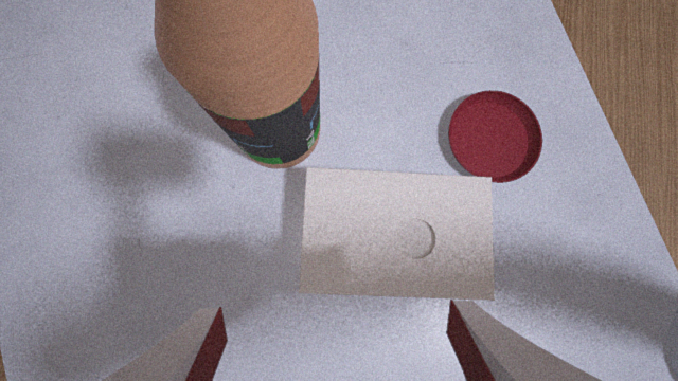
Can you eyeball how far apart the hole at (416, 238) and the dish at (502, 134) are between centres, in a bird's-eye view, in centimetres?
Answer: 10
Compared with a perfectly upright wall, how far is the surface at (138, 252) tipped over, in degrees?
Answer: 90
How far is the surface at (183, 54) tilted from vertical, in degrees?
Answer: 28
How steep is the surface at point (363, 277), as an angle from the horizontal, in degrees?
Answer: 0
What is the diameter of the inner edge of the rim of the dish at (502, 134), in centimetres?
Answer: 6
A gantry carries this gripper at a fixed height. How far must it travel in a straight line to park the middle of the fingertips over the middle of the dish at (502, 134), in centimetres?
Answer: 15
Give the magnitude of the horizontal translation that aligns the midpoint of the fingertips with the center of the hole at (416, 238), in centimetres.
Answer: 6
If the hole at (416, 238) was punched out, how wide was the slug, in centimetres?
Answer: 2
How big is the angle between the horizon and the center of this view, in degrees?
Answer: 81
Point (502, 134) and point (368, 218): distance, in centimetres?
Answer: 13
